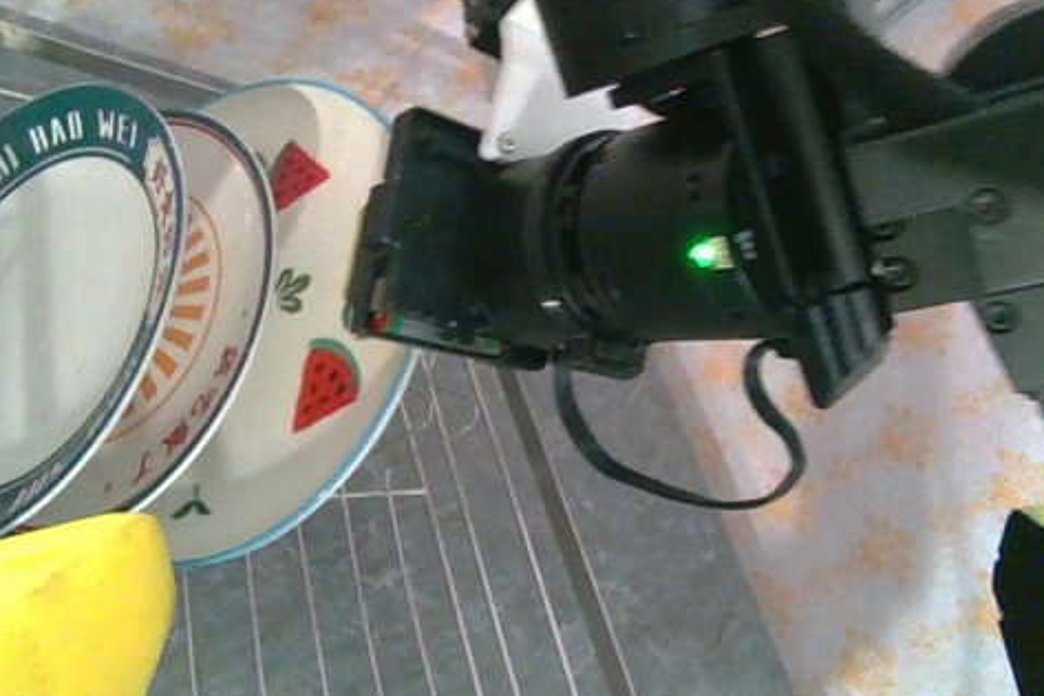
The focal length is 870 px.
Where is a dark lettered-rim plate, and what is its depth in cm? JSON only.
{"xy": [14, 343], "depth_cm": 33.0}
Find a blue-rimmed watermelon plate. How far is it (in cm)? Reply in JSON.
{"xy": [318, 376], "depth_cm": 31.8}
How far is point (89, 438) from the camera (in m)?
0.28
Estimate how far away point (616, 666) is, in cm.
56.4
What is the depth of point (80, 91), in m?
0.35
